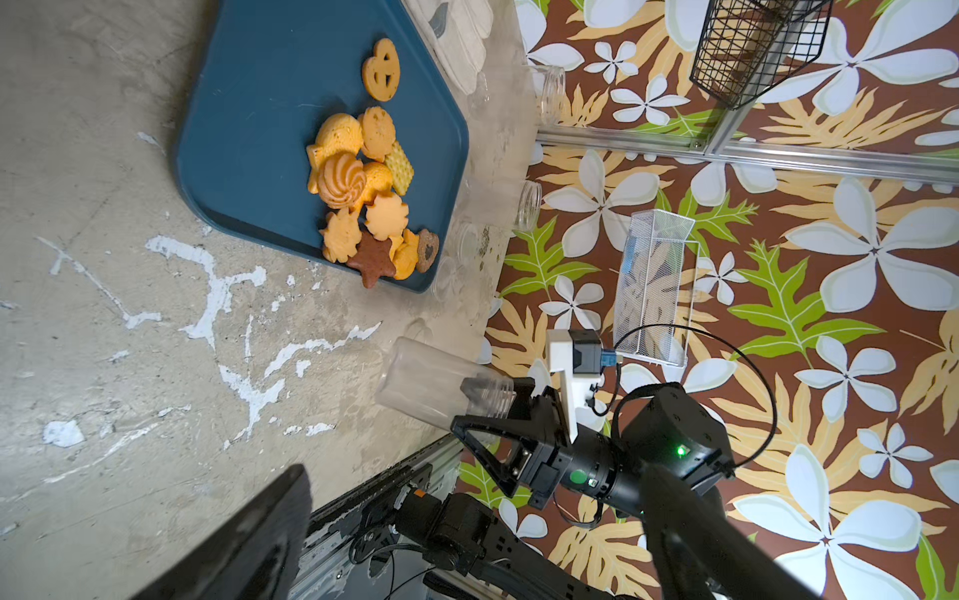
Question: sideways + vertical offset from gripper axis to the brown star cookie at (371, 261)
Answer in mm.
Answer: The gripper should go 99 millimeters to the left and 26 millimeters down.

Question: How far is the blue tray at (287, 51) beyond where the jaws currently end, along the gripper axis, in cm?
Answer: Approx. 20.2 centimeters.

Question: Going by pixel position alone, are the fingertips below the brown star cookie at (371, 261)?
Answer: Yes.

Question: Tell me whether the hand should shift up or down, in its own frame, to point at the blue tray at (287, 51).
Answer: To aim directly at the blue tray at (287, 51), the end effector must shift, in its own frame, up.

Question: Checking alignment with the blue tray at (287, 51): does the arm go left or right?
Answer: Should be left.

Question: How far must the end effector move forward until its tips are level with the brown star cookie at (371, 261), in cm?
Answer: Looks like 23.3 centimeters.

